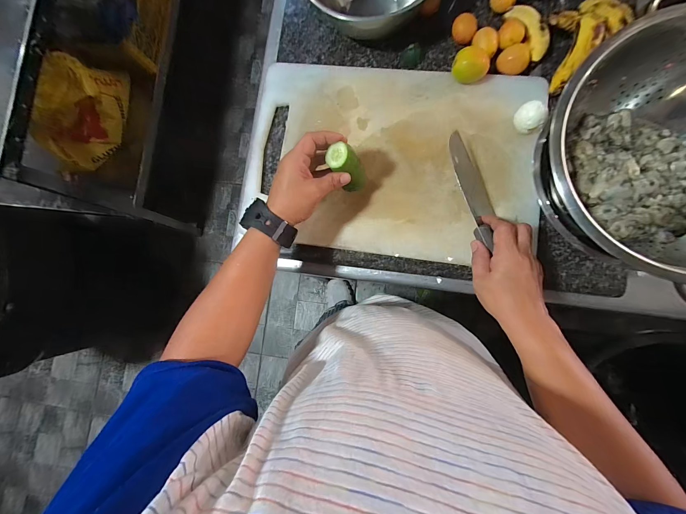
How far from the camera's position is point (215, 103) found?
5.114 feet

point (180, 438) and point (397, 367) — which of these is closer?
point (180, 438)

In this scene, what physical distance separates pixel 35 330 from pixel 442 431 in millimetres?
1165

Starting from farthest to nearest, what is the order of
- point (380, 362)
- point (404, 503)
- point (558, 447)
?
1. point (380, 362)
2. point (558, 447)
3. point (404, 503)

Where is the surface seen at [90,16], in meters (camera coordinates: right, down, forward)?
(-0.851, -0.812, 0.970)

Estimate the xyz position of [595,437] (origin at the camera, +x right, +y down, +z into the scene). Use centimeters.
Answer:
(24.3, 17.3, 27.7)

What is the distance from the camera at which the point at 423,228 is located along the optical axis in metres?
0.432

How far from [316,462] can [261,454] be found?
36 millimetres

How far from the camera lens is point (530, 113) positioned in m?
0.404

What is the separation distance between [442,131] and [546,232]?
21.5cm

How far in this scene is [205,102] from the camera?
4.979ft

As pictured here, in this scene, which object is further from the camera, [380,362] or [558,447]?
[380,362]

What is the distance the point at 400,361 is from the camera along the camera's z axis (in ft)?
0.926

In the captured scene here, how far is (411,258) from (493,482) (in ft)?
0.958

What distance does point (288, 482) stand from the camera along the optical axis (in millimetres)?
156

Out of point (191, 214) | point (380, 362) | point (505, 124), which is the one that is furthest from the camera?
point (191, 214)

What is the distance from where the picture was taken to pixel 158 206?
1199 millimetres

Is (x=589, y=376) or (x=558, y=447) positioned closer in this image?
(x=558, y=447)

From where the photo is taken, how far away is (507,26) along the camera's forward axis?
0.447 m

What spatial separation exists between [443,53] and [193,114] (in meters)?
1.430

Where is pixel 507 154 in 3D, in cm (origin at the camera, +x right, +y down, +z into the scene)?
(24.4, -15.2, 42.7)

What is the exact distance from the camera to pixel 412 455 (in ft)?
0.581

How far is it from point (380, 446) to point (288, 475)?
0.188 feet
